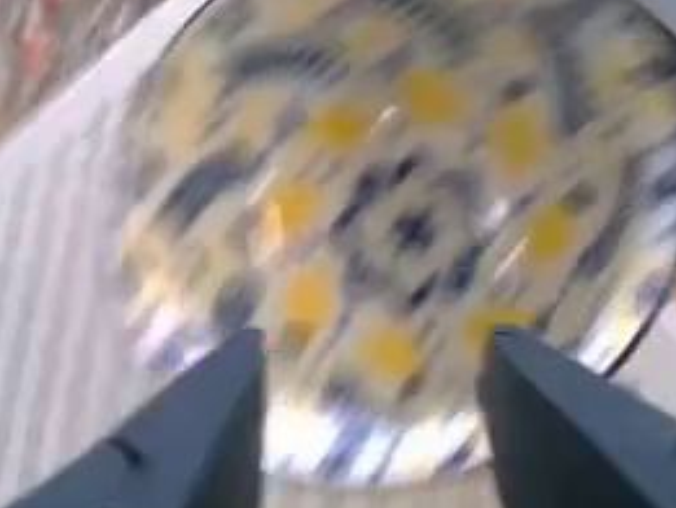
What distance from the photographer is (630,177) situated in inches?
6.76

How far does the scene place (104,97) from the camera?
0.261 meters

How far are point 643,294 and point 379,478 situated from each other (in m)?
0.060

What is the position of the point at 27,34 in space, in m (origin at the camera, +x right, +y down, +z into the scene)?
(-0.168, -0.119, 0.443)

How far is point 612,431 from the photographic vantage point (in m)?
0.077

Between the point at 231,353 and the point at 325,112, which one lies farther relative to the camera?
the point at 325,112

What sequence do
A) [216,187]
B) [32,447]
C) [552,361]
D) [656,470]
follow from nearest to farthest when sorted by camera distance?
[656,470]
[552,361]
[216,187]
[32,447]

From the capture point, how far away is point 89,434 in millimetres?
237

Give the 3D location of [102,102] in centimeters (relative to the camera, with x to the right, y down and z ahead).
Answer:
(-7.5, -4.8, 26.1)

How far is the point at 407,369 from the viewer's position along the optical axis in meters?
0.176

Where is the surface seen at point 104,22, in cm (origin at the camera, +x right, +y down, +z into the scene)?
(-12.7, -12.6, 44.6)

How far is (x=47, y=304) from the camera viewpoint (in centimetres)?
25.0

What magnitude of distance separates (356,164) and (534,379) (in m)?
0.119

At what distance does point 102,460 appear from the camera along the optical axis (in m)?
0.069

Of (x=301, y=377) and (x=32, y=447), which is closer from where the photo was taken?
(x=301, y=377)

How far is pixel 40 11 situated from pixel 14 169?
21.5 cm

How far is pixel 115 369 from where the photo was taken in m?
0.240

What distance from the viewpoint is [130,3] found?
43.9 cm

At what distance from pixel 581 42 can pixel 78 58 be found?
1.093ft

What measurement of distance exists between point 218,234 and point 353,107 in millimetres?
45

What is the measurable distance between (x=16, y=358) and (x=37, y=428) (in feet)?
0.074

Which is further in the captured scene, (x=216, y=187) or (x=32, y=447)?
(x=32, y=447)

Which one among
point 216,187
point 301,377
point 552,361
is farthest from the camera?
point 216,187
